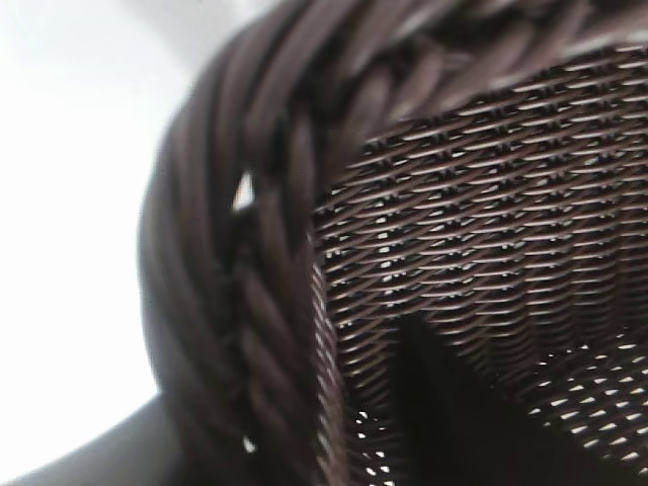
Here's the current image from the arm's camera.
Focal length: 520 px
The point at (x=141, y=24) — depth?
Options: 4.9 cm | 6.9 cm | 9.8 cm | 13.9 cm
13.9 cm
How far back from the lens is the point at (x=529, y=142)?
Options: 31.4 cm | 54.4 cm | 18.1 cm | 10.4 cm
18.1 cm
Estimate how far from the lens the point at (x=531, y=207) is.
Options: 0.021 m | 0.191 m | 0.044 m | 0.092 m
0.191 m
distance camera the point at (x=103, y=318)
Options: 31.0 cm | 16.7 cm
16.7 cm
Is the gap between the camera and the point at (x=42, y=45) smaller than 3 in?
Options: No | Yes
No
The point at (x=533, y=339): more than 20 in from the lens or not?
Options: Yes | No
No
